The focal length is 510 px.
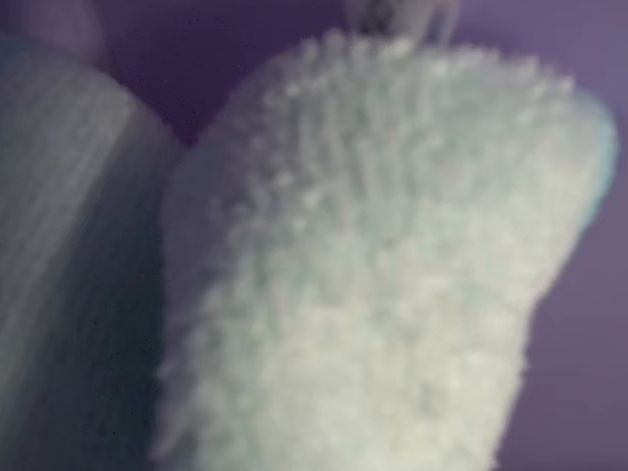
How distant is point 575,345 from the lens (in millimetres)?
61

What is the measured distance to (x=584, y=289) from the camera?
0.196 feet

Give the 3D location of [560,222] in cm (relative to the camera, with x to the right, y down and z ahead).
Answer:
(2.5, -0.1, 5.2)

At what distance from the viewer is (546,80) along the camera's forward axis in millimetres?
50

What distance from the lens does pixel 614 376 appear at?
6.1 cm

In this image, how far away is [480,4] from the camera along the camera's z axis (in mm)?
59

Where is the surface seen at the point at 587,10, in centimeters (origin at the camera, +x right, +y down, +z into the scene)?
(2.9, -2.2, 5.5)

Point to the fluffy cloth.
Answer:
(361, 343)

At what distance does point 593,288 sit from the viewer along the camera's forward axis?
5.9cm

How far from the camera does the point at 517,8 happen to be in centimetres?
5.7

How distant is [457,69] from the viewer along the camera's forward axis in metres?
0.054
